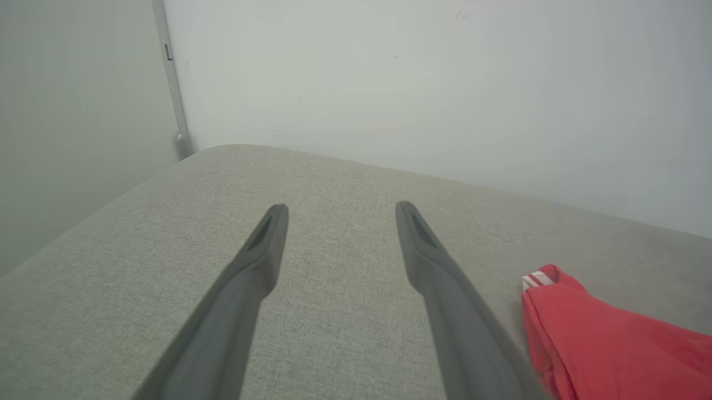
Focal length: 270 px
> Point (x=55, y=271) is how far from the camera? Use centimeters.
approx. 23.3 centimeters
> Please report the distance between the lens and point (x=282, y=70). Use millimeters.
approx. 645 millimeters
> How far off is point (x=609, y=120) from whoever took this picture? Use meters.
approx. 0.548 meters
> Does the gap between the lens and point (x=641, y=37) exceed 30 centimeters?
yes
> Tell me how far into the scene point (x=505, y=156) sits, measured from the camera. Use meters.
approx. 0.631 meters
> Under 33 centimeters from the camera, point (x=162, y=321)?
yes
